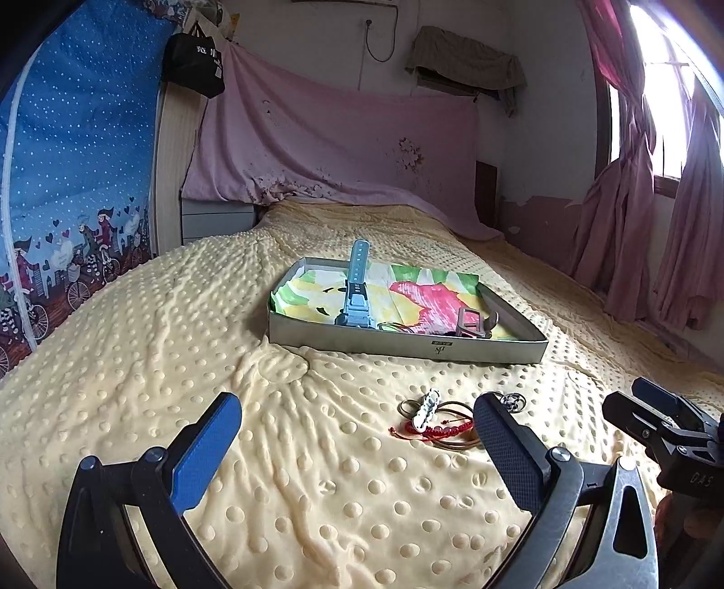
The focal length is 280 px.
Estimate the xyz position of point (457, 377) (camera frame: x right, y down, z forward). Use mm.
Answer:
(104, 64, 273)

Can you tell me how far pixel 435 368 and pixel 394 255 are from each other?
48.8cm

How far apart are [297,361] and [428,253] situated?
612 millimetres

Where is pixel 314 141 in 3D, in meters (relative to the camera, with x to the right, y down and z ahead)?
(-0.245, -0.993, 1.355)

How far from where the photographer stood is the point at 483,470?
0.527ft

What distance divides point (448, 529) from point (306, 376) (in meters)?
0.166

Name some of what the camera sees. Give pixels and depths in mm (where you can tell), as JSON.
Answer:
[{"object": "bright printed cloth", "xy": [421, 299], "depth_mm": 458}, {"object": "light-blue watch", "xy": [355, 299], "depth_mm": 279}, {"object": "yellow dotted blanket", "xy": [317, 499], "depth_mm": 136}, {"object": "pink sheet", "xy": [340, 136], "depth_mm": 1392}, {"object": "red cord bracelet", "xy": [440, 431]}, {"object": "shallow grey tray", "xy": [407, 347], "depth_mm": 281}]

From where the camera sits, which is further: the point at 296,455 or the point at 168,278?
the point at 168,278

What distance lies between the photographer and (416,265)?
63.2 cm

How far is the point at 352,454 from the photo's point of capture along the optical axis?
0.166m

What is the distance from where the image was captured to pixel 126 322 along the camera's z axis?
0.784 feet

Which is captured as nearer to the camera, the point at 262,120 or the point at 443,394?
the point at 443,394

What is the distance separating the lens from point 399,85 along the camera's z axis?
4.345 ft

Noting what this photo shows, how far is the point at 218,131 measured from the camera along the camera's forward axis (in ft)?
3.685

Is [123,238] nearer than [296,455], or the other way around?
[296,455]

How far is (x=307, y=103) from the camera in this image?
1290 millimetres

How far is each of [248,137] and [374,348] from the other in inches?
58.84

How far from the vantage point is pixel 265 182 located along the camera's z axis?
1.187m
